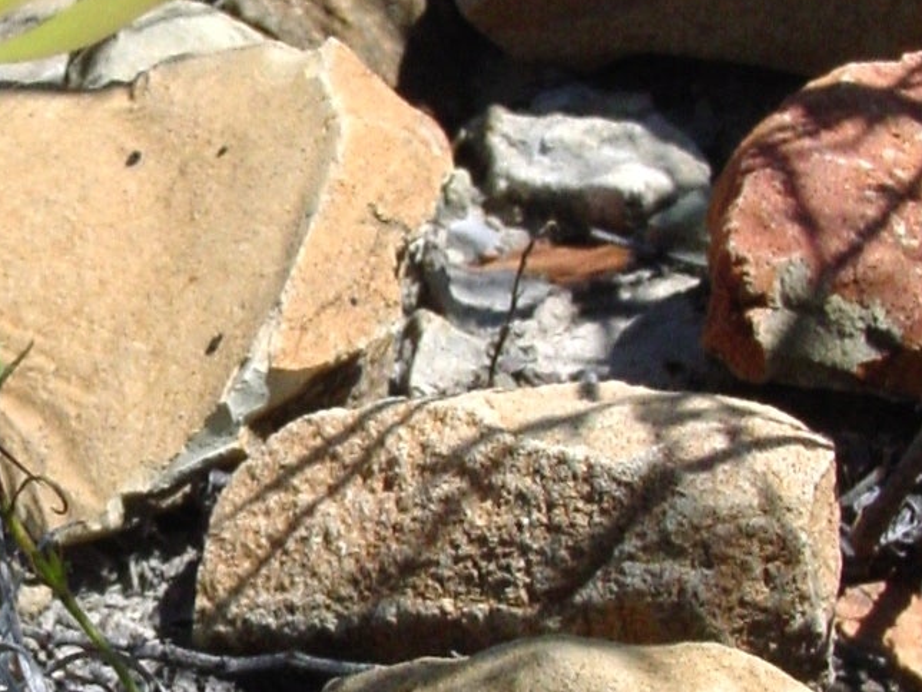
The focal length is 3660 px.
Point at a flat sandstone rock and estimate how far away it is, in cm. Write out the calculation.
Position in the image: (527, 526)
Edge pixels: (211, 537), (838, 513)
Apparent size = √((838 - 211)² + (537 - 513)²) = 627 px
True size ≈ 5.8 cm
Distance from the camera = focal length × true size / apparent size = 3660 × 5.8 / 627 = 33.9 cm
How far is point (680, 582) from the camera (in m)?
0.33
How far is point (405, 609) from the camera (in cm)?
34.0
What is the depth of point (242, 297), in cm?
37.5
